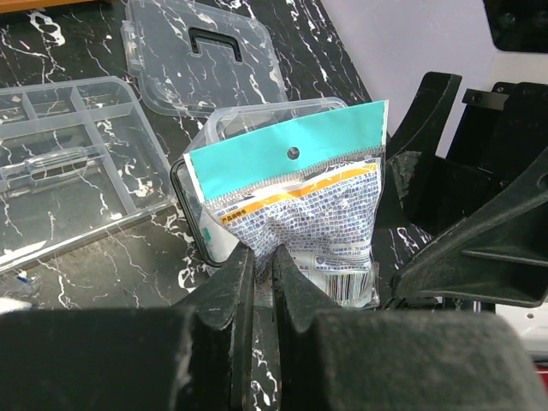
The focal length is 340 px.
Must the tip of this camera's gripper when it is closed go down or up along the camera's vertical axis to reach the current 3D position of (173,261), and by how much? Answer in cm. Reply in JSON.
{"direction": "down", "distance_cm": 4.1}

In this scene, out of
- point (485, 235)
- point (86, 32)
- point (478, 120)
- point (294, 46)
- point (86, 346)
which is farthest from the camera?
point (294, 46)

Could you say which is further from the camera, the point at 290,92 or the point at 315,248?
the point at 290,92

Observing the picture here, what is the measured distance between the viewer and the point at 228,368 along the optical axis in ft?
0.222

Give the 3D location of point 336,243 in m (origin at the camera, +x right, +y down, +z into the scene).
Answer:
(0.029, 0.015, 0.141)

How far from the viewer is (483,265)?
0.525 feet

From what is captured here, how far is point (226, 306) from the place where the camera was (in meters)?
0.079

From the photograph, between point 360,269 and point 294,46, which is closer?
point 360,269

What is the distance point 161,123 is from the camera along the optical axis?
41.1 cm

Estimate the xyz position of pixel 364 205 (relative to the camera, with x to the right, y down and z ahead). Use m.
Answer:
(0.040, -0.001, 0.140)

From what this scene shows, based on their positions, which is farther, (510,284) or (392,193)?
(392,193)

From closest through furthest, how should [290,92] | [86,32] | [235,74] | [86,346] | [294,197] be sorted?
[86,346], [294,197], [86,32], [235,74], [290,92]

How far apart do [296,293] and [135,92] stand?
39.0 cm

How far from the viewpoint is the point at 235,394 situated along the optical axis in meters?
0.072

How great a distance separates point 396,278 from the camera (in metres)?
0.148

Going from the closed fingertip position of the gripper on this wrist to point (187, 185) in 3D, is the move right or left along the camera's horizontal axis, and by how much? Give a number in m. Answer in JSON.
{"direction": "left", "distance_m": 0.078}

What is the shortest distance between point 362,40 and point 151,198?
1.933ft

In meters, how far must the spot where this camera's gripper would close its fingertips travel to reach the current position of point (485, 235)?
0.101

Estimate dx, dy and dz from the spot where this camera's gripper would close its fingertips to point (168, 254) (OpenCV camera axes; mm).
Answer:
(-108, 33, 221)

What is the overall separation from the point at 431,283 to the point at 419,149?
0.288ft

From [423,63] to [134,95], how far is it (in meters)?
0.555

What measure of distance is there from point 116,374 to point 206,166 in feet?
0.306

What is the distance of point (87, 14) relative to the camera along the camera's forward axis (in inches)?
15.50

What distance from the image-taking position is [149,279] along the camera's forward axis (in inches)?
13.84

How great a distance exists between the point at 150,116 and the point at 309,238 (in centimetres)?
33.5

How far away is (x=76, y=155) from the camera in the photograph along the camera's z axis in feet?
1.124

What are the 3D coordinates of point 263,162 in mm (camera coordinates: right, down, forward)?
(-2, -17, 124)
